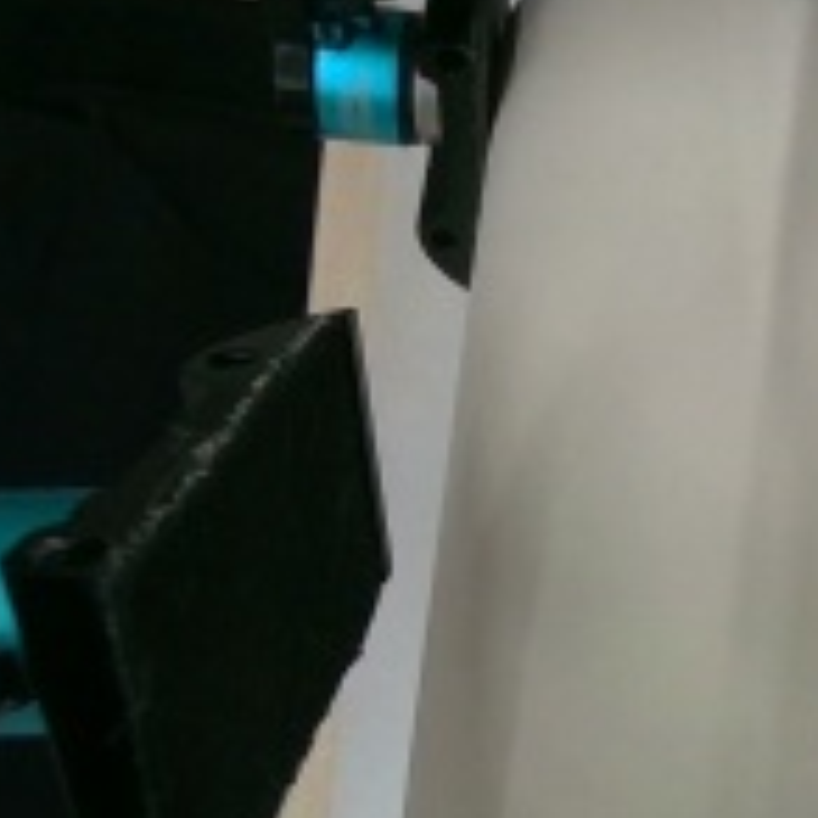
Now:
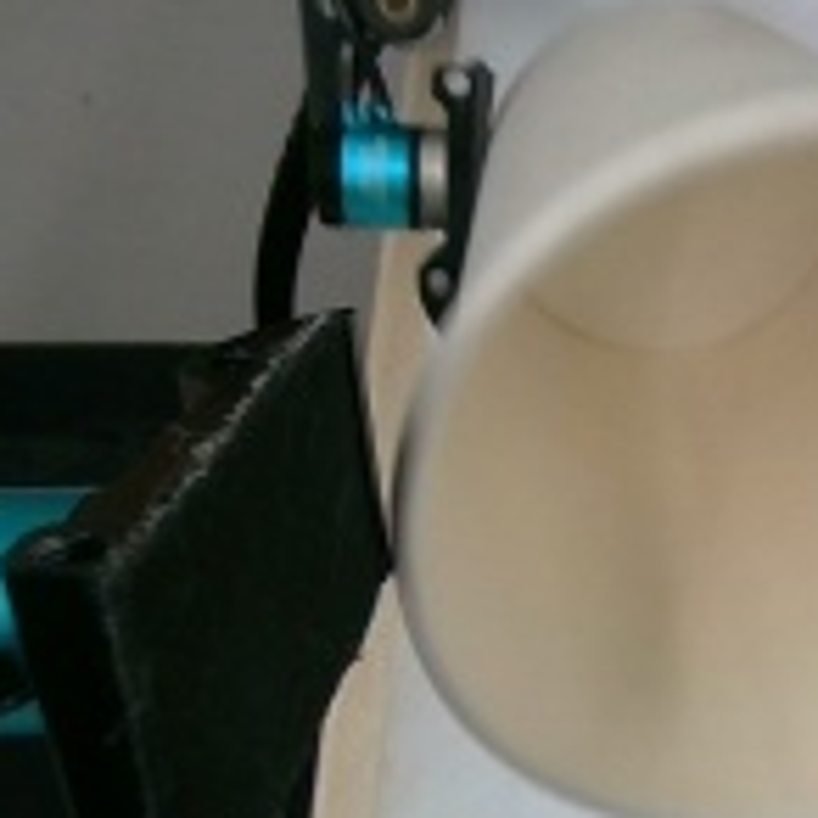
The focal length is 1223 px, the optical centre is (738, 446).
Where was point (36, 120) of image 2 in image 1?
out of view
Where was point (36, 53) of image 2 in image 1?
out of view
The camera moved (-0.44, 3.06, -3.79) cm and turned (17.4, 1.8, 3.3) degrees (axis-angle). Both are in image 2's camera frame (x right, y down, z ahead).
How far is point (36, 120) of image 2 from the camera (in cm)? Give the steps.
Match in image 1: out of view, so can't triangulate
Estimated depth: about 121.7 cm
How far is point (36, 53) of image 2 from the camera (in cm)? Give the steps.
Match in image 1: out of view, so can't triangulate
Estimated depth: about 127.0 cm
